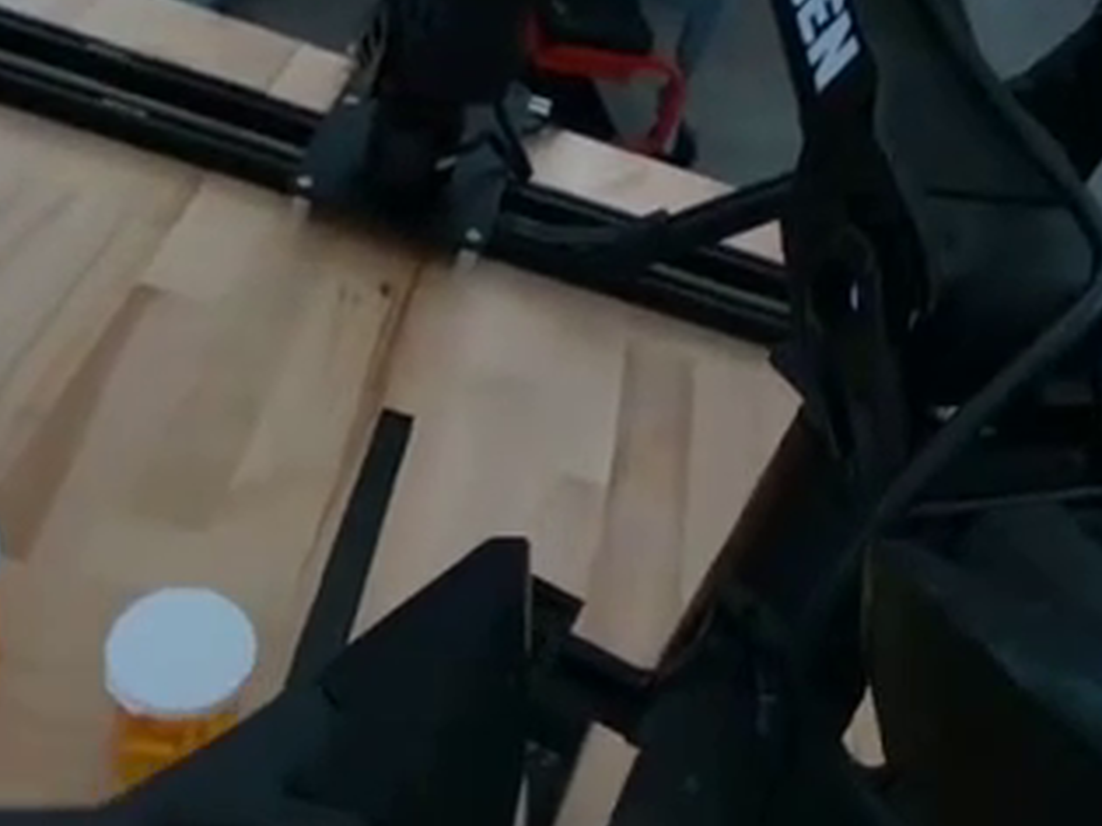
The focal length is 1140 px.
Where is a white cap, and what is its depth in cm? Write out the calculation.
Pixel: (187, 642)
Endpoints: (106, 652), (253, 652)
Span in pixels = 253 - 106 = 147 px
Physical span ≈ 4.4 cm
Distance from the camera = focal length · physical span / span in pixels = 1140 · 4.4 / 147 = 34.1 cm
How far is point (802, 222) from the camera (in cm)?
29.8
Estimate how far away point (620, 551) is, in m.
0.600
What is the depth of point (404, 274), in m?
0.705
